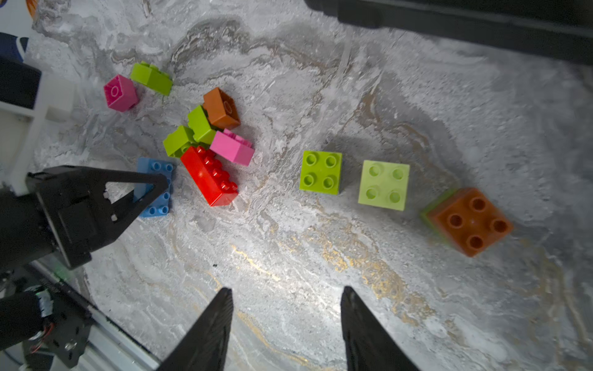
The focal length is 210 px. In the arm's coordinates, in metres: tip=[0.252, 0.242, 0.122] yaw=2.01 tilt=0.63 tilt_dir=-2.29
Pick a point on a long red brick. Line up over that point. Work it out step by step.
Long red brick: at (209, 175)
Going straight down, the gripper lands at: (321, 250)
Gap right in the image ≈ -0.107 m
Gap up in the image ≈ 0.068 m
Image right, in the arm's axes = (cos(yaw), sin(yaw)) = (cos(2.01), sin(2.01)) = (-0.425, 0.905)
Image up, in the arm's axes = (-sin(yaw), cos(yaw)) = (-0.905, -0.425)
Move = gap right × image right + gap up × image up = -0.107 × (-0.425, 0.905) + 0.068 × (-0.905, -0.425) = (-0.016, -0.126) m
New position = tip + move = (0.252, 0.242) + (-0.016, -0.126) = (0.236, 0.116) m
Length of the move = √((-0.016)² + (-0.126)²) = 0.127 m
Lined up before the move (within 0.02 m)? 0.127 ≥ 0.02, so no
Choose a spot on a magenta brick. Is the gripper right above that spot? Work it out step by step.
Magenta brick: at (121, 91)
Going straight down, the gripper lands at: (321, 250)
Gap right in the image ≈ -0.256 m
Gap up in the image ≈ 0.178 m
Image right, in the arm's axes = (cos(yaw), sin(yaw)) = (cos(2.01), sin(2.01)) = (-0.425, 0.905)
Image up, in the arm's axes = (-sin(yaw), cos(yaw)) = (-0.905, -0.425)
Move = gap right × image right + gap up × image up = -0.256 × (-0.425, 0.905) + 0.178 × (-0.905, -0.425) = (-0.052, -0.307) m
New position = tip + move = (0.252, 0.242) + (-0.052, -0.307) = (0.200, -0.065) m
Length of the move = √((-0.052)² + (-0.307)²) = 0.311 m
Lined up (within 0.02 m)? 0.311 ≥ 0.02, so no
